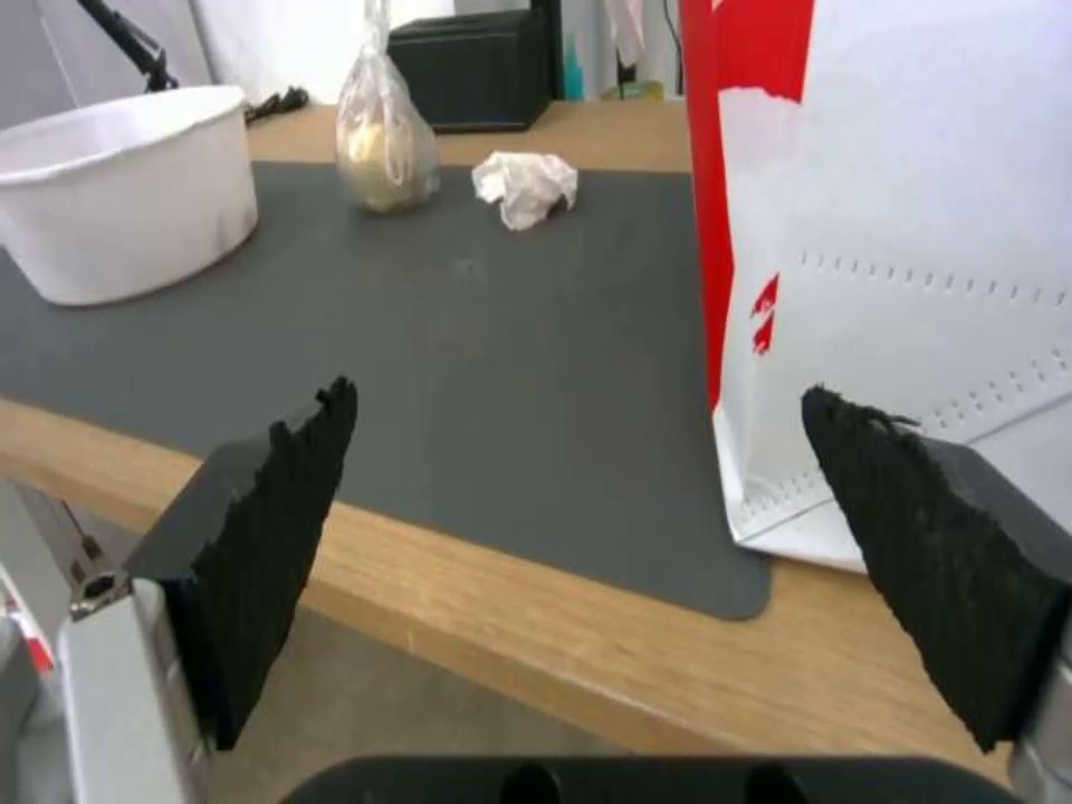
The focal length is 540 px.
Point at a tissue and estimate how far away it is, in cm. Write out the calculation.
Pixel: (525, 188)
Edges: (475, 190), (576, 194)
Span in the image = sqrt((576 - 475)^2 + (194 - 190)^2) = 101 px
Actual span ≈ 9.2 cm
Distance = focal length * actual span / span in the image = 540 * 9.2 / 101 = 49.2 cm
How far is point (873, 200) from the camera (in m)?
0.160
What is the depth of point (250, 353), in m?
0.375
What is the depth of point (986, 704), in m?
0.078
